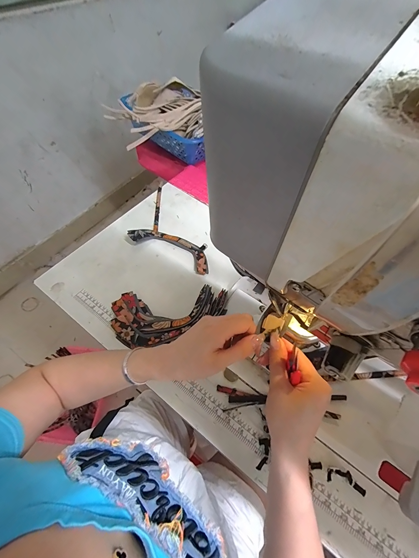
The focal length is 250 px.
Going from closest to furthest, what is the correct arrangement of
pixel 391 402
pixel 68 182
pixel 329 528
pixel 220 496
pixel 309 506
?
pixel 309 506 → pixel 329 528 → pixel 391 402 → pixel 220 496 → pixel 68 182

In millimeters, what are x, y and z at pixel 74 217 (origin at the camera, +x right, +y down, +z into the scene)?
(-802, -368, 1463)

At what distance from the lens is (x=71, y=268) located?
53.8cm

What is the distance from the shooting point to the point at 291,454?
0.246 metres

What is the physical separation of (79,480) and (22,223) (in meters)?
1.397

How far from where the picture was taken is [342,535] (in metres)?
0.343

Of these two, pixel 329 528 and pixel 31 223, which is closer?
pixel 329 528

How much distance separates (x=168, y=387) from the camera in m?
0.429

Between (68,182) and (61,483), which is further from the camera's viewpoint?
(68,182)

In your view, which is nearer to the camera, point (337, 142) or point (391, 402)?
point (337, 142)

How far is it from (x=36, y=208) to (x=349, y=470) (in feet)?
5.144

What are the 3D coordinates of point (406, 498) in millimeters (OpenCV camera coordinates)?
(239, 267, 298)

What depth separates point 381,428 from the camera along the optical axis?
39.8 cm

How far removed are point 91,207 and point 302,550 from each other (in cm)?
169.1

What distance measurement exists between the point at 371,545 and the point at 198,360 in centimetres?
36.7

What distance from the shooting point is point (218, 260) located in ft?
1.878

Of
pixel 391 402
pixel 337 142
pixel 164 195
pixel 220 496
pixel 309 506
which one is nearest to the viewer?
pixel 337 142

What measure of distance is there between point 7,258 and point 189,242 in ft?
3.947

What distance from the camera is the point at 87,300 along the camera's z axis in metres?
0.509

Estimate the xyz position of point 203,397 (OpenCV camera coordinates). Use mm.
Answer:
(-10, 205, 426)

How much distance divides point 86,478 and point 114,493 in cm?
3.0

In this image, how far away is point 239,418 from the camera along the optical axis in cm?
41.0

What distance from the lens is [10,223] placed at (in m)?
1.206
